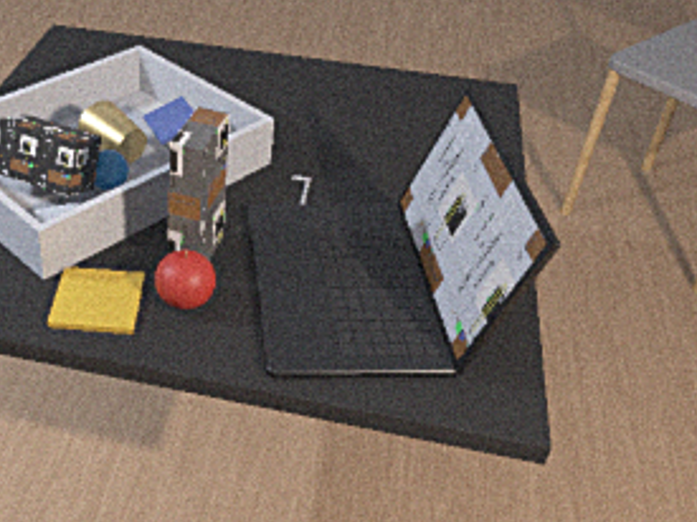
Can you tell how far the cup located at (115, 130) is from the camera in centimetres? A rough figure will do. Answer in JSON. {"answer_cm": 119}
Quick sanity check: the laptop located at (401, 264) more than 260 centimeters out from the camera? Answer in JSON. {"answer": false}
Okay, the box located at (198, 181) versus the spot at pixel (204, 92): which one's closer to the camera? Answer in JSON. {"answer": "box located at (198, 181)"}
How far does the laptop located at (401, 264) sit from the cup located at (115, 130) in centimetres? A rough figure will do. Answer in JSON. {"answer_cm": 43}
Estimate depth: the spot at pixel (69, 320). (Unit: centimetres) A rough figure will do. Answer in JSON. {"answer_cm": 98}
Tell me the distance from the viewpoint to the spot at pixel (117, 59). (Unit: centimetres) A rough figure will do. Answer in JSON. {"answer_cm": 134}
